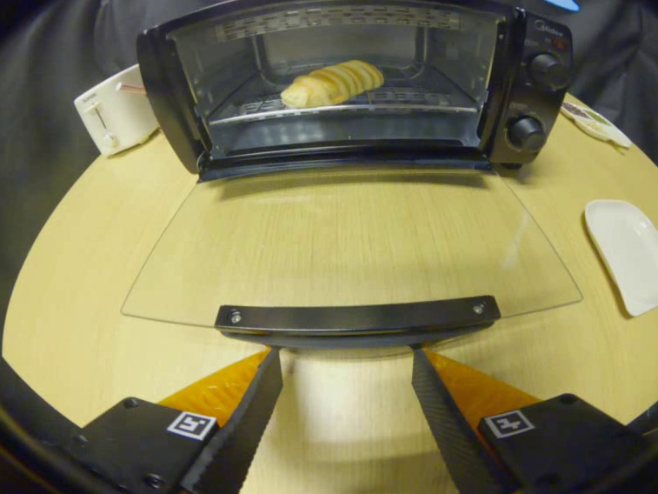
* **the surface at 421,375 z-depth:** 125 millimetres.
* **sensor-to-black handle located at 357,317 distance:** 142 millimetres.
* **closest between the black toaster oven located at 531,77 and the surface at 589,175:** The black toaster oven located at 531,77.
* **real distance the black toaster oven located at 531,77 to the black handle located at 357,317:** 239 millimetres.
